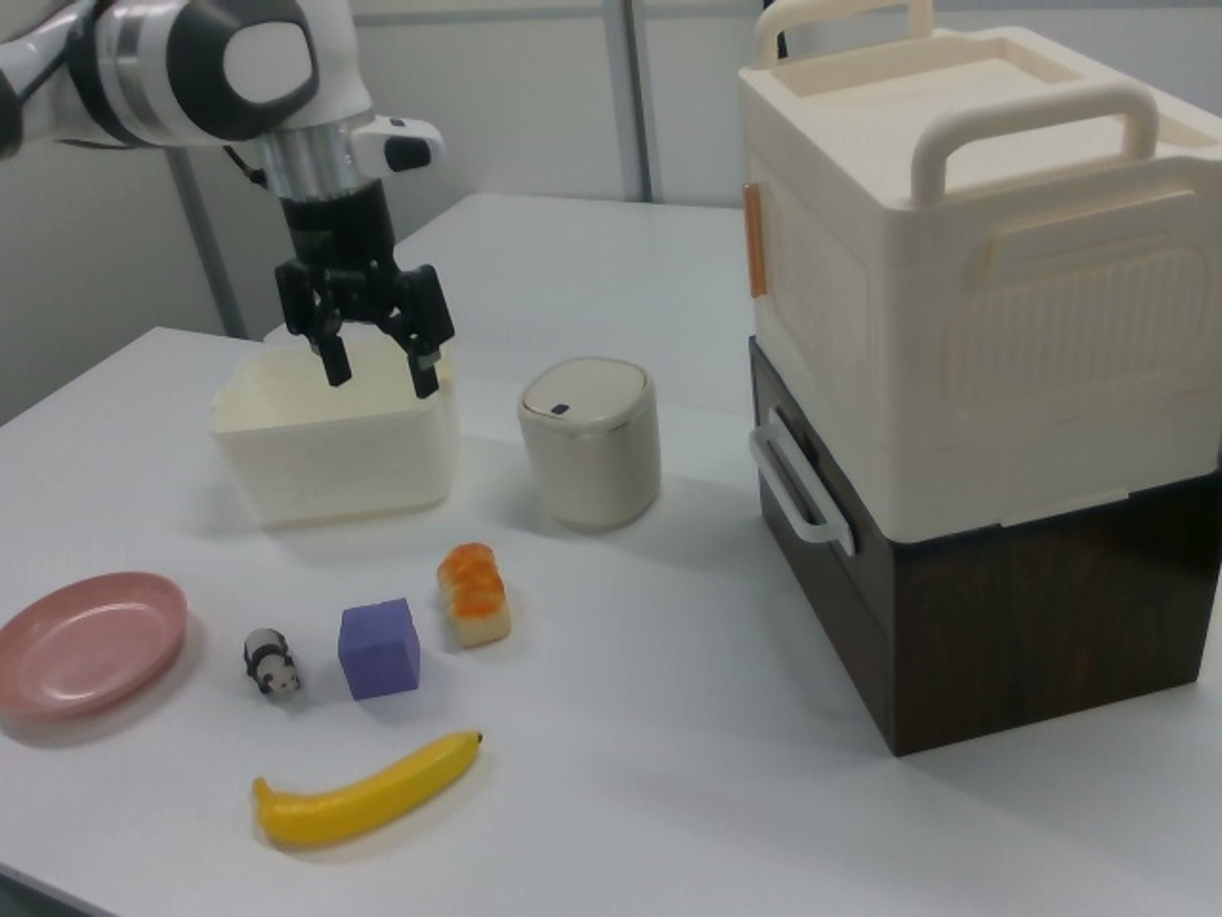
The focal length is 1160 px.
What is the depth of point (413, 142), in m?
0.830
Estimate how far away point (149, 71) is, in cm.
70.1
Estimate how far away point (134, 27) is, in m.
0.706
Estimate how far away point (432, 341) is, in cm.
86.7
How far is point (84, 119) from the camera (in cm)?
75.3
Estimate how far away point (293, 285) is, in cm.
91.5
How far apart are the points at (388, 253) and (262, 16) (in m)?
0.198
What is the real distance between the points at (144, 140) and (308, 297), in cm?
20.2
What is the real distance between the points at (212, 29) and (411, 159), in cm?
17.3
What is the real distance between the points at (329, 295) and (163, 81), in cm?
22.1
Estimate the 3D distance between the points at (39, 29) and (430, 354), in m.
0.335
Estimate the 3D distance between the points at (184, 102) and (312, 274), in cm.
20.9
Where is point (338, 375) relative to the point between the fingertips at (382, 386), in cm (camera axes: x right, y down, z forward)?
-3.9, -1.0, 1.6
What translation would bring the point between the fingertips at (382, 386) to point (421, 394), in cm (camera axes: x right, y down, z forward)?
3.6, 0.8, -3.4
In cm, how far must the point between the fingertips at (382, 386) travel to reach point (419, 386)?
5.1
